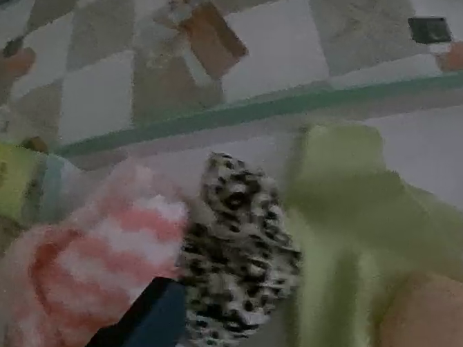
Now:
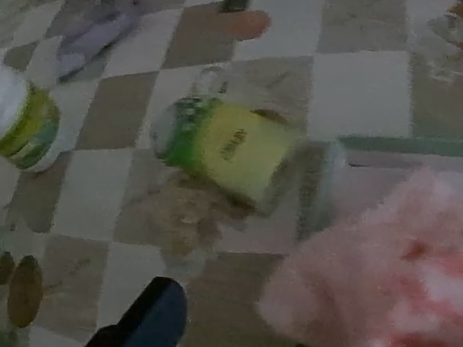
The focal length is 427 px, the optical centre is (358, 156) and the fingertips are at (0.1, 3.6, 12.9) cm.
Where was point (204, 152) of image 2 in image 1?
out of view
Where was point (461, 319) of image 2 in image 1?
[114, 296]
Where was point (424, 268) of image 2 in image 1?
[64, 255]
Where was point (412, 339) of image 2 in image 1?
[86, 319]
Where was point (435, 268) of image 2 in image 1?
[73, 252]
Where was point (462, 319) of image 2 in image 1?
[116, 296]
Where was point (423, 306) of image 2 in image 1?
[78, 288]
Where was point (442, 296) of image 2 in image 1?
[86, 277]
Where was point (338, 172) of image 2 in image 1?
[68, 179]
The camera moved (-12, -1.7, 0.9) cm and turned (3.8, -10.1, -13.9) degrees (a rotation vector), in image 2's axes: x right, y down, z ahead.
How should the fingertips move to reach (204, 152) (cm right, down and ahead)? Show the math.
Match in image 1: out of view, so can't triangulate
Depth ≈ 22.9 cm
Right of the camera ≈ -8.6 cm
Down from the camera ≈ -0.2 cm
Offset = (right, down, depth) − fingertips = (-8.6, -0.2, 22.9) − (0.1, 3.6, 12.9) = (-8.7, -3.8, 10.0) cm
Between the fingers? no
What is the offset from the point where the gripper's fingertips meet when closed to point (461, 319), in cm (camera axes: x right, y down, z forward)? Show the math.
Match in image 1: (114, 296)
Lens distortion: too large to triangulate
Depth ≈ 14.6 cm
Right of the camera ≈ 3.8 cm
Down from the camera ≈ 6.0 cm
Offset = (right, down, depth) − fingertips = (3.8, 6.0, 14.6) − (0.1, 3.6, 12.9) = (3.7, 2.4, 1.7) cm
Between the fingers? no
